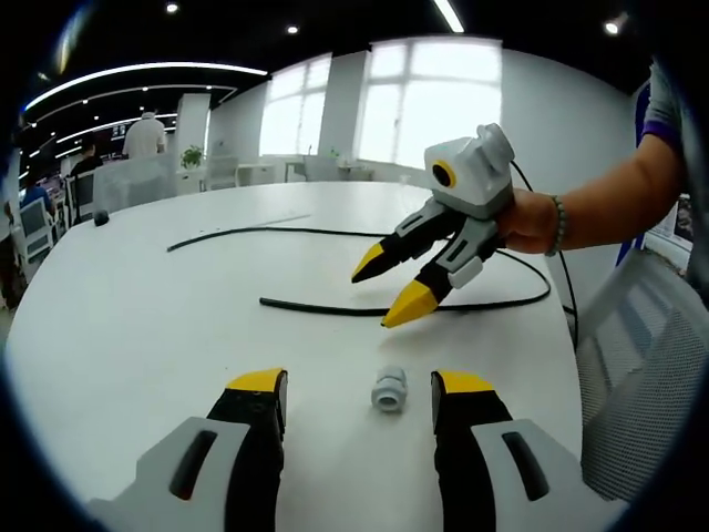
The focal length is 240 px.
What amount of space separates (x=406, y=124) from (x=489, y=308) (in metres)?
2.823

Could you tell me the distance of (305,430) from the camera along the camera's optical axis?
0.116 meters

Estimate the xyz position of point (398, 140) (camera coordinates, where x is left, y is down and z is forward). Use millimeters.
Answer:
(-481, -1571, 2550)

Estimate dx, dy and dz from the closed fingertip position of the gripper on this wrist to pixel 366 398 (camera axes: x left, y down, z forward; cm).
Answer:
(-0.1, 3.2, 3.0)

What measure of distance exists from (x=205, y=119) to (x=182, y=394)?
7.037 meters

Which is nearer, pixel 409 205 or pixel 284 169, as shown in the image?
pixel 409 205

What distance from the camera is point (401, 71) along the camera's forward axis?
2.182 m

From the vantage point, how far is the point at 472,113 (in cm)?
189.9

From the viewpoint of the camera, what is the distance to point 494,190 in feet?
0.560

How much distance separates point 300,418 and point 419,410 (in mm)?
80

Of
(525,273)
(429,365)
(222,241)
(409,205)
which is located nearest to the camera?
(429,365)

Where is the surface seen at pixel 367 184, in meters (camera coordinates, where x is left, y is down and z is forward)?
(-0.055, -0.558, 1.496)

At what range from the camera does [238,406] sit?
0.070 metres

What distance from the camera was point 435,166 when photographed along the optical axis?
0.630 feet

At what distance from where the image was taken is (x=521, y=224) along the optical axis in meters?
0.184

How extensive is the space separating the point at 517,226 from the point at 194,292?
349 millimetres

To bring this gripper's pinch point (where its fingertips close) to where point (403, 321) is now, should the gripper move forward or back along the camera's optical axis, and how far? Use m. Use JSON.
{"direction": "forward", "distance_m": 0.078}

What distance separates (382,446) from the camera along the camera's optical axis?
0.370 feet

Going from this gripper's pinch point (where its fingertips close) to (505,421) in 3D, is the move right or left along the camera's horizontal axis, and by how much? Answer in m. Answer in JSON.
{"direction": "right", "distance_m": 0.048}

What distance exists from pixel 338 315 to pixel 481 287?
22.7 cm

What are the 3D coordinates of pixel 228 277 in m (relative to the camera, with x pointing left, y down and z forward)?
(0.161, 0.011, 0.259)

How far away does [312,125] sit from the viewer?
3360 mm

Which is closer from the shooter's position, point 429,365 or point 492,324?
point 429,365

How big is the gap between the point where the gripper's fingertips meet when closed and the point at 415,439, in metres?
0.060

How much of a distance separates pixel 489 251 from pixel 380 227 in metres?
0.363

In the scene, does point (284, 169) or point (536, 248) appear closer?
point (536, 248)

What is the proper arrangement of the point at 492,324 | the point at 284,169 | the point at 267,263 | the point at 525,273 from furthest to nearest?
the point at 284,169 → the point at 525,273 → the point at 267,263 → the point at 492,324
